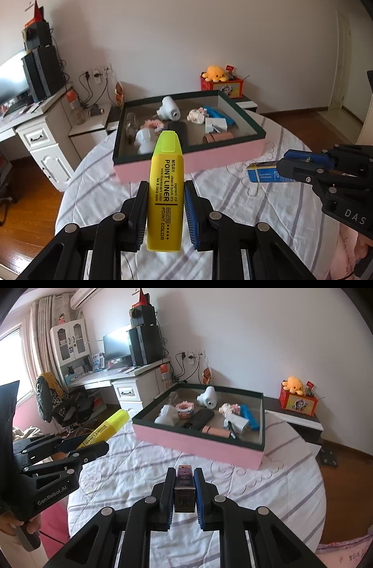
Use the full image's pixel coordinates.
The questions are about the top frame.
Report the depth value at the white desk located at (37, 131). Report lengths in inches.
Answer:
about 30.2 in
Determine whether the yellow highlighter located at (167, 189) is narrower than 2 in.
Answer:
yes
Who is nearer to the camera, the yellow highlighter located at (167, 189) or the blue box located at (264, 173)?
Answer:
the yellow highlighter
